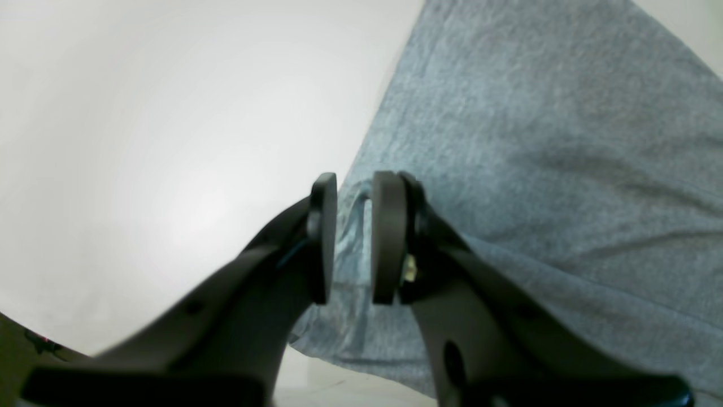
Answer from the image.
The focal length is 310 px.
range the white tabletop at (170, 141) to point (342, 286) (cm): 15.8
range point (532, 211) to the T-shirt at (541, 147) (cm): 4.6
range point (300, 104) to point (153, 57) (cm): 11.0
range point (584, 50) to point (38, 64) (cm): 39.2
camera depth of the white tabletop at (170, 141) (cm): 21.5
range to the T-shirt at (541, 147) (cm): 21.7
camera range to point (342, 286) (cm): 21.3
camera-to-point (214, 202) distance (cm): 21.6
